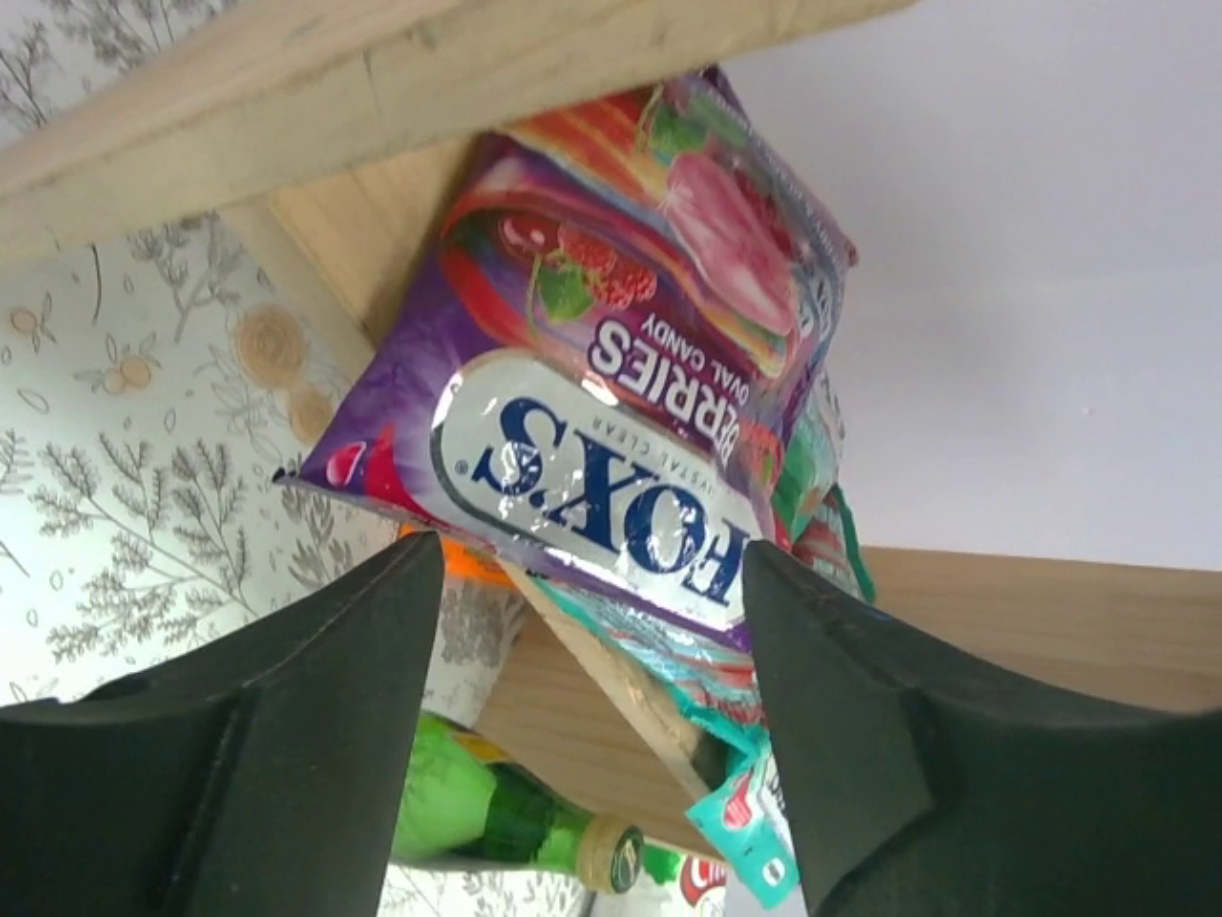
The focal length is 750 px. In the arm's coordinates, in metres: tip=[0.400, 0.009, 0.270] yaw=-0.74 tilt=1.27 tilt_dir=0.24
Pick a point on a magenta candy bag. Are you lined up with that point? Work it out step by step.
Magenta candy bag: pixel (587, 390)
Going straight down, the gripper lands at: (555, 554)
Offset right in the image: about 0.005 m
Offset up in the image: about 0.033 m
Image right, in the arm's axes = (cos(yaw), sin(yaw)) = (cos(-0.74), sin(-0.74)) = (0.738, -0.674)
Image up, in the arm's axes = (-sin(yaw), cos(yaw)) = (0.674, 0.738)
Move = offset right * image right + offset up * image up = 0.005 * (0.738, -0.674) + 0.033 * (0.674, 0.738) = (0.026, 0.021) m
Target = tip + move = (0.400, 0.009) + (0.026, 0.021) = (0.426, 0.030) m
Length of the move = sqrt(0.026^2 + 0.021^2) = 0.033 m
Lined up (within 0.02 m)? 0.033 >= 0.02, so no
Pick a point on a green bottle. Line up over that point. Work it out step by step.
Green bottle: pixel (472, 810)
Going straight down, the gripper lands at: (555, 554)
Offset right in the image: about 0.123 m, ignoring height (the point only appears left of the landing spot because of the viewpoint)
Offset up in the image: about -0.121 m
Image right, in the arm's axes = (cos(yaw), sin(yaw)) = (cos(-0.74), sin(-0.74)) = (0.738, -0.674)
Image up, in the arm's axes = (-sin(yaw), cos(yaw)) = (0.674, 0.738)
Move = offset right * image right + offset up * image up = 0.123 * (0.738, -0.674) + (-0.121) * (0.674, 0.738) = (0.009, -0.172) m
Target = tip + move = (0.400, 0.009) + (0.009, -0.172) = (0.409, -0.163) m
Length of the move = sqrt(0.009^2 + (-0.172)^2) = 0.172 m
Lined up before the move (within 0.02 m)? 0.172 >= 0.02, so no
